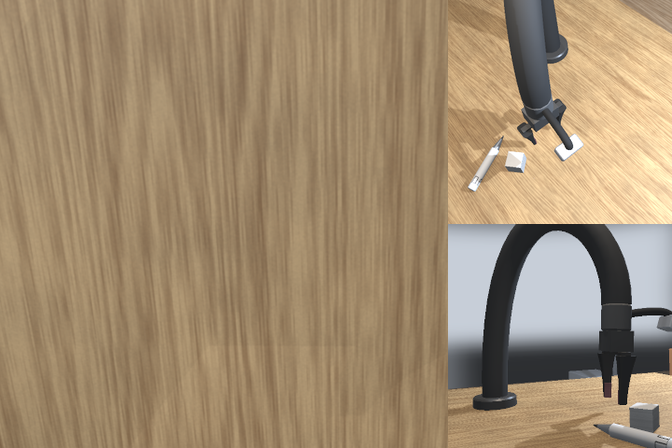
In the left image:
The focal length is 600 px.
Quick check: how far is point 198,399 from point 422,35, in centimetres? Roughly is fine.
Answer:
Approximately 11 centimetres.
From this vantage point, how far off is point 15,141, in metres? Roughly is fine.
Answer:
Roughly 0.14 metres.
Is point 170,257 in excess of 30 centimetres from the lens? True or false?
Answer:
False
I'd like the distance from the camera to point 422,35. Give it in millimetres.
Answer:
133 millimetres or so.
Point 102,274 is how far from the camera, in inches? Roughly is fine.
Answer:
6 inches.
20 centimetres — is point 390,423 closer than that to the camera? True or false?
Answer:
True
